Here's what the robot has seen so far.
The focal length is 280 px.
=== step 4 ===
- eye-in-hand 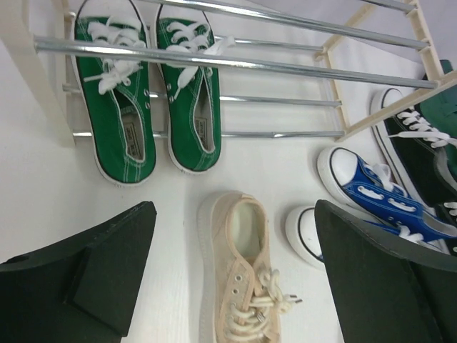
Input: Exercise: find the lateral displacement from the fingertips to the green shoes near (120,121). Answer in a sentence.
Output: The left/right displacement of the green shoes near (120,121) relative to the tool tip is 122 mm to the left.
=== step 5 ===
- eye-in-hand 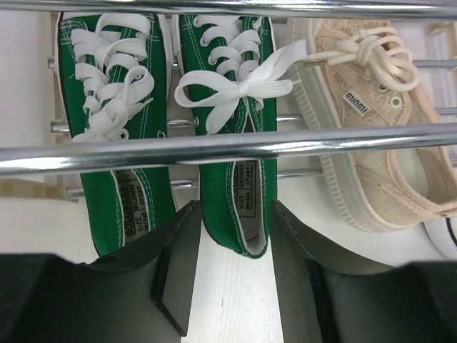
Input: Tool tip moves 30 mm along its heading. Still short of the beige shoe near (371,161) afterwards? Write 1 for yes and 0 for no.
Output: 1
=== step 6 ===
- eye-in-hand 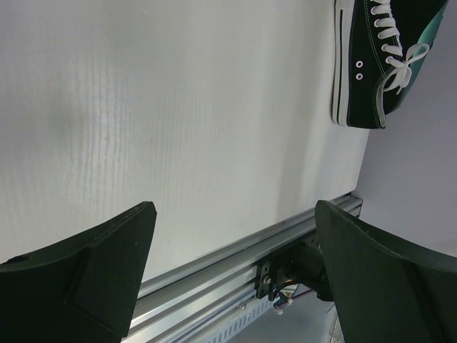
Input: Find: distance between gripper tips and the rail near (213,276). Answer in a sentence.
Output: The rail near (213,276) sits 234 mm from the gripper's fingertips.
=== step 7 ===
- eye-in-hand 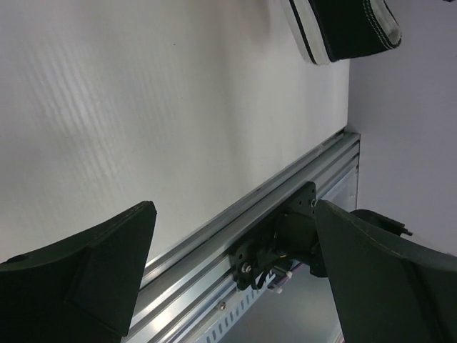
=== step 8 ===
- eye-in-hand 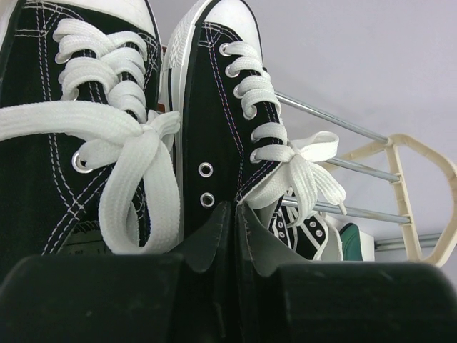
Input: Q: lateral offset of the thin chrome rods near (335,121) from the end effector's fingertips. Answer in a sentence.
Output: Lining my fingers up with the thin chrome rods near (335,121) takes a sideways move of 127 mm to the right.
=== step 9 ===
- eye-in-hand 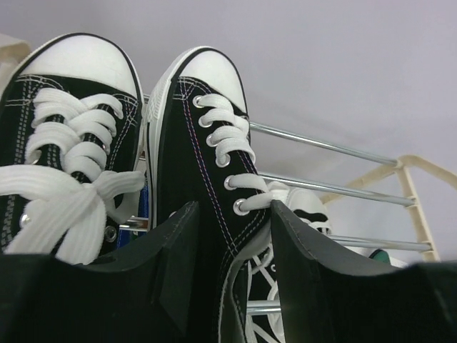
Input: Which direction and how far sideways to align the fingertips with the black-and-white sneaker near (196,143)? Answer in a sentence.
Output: Relative to the jaws, the side-to-side position of the black-and-white sneaker near (196,143) is 22 mm to the left.
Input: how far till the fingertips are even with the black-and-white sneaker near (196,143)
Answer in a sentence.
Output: The remaining forward travel before the fingers are even with the black-and-white sneaker near (196,143) is 39 mm.
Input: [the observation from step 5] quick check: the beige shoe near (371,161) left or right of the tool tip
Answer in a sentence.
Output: Horizontally, the beige shoe near (371,161) is offset from the gripper to the right.
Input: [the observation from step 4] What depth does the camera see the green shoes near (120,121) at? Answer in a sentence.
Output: The green shoes near (120,121) is at a depth of 297 mm.
